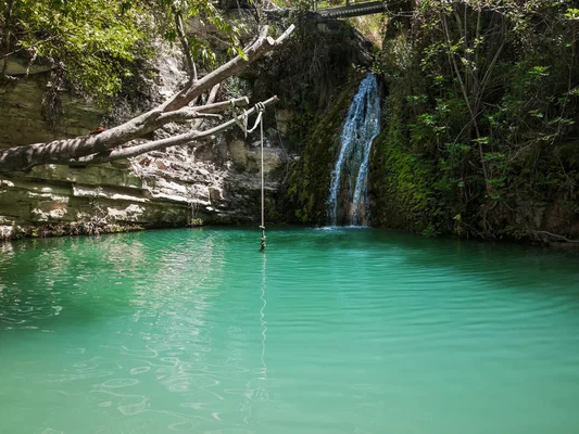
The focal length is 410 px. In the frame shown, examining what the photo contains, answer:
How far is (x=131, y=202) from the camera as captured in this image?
12.3 metres

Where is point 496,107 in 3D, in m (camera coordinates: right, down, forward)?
(4.43, -2.33, 8.82)

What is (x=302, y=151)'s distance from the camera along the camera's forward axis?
15633 millimetres

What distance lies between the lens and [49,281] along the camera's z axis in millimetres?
5146

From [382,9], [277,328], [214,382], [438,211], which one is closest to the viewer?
[214,382]

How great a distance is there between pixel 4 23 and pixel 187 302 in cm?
618

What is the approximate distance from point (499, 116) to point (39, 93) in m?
11.1

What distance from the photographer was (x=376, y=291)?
447 cm

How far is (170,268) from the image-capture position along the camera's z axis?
608 centimetres

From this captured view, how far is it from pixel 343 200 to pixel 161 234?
224 inches

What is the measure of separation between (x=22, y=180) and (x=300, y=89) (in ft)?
33.2

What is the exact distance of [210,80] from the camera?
4.70 metres

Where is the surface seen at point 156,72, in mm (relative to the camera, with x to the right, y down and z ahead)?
(-4540, -4962, 13877)

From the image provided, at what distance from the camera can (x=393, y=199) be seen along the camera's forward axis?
37.6 feet

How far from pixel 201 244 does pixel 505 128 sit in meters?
6.69

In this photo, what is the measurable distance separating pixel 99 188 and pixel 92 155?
298 inches

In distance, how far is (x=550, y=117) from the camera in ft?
25.8

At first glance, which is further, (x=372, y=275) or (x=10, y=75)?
(x=10, y=75)

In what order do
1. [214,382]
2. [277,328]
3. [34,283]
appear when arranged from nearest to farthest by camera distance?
1. [214,382]
2. [277,328]
3. [34,283]

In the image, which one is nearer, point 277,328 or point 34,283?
point 277,328

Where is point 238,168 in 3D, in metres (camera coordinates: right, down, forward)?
(-1.92, -1.81, 15.30)

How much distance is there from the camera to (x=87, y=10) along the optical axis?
726 centimetres
